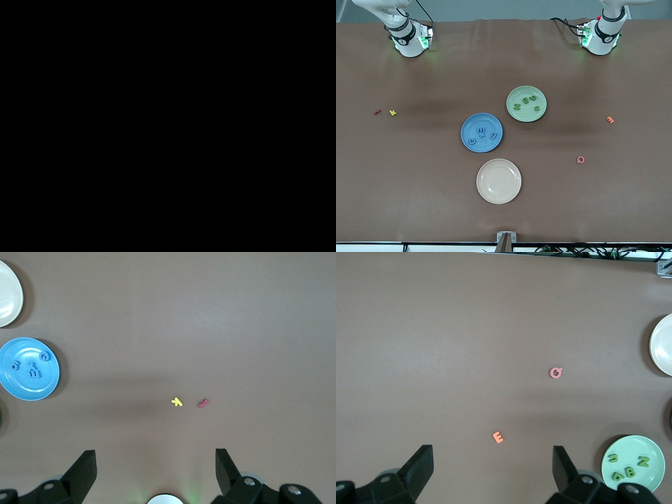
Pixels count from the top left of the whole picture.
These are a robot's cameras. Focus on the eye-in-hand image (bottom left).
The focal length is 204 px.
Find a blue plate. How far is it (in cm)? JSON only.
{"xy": [26, 388], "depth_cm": 65.3}
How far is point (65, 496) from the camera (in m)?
0.092
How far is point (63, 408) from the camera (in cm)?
67.4
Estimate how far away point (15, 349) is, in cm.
63.1
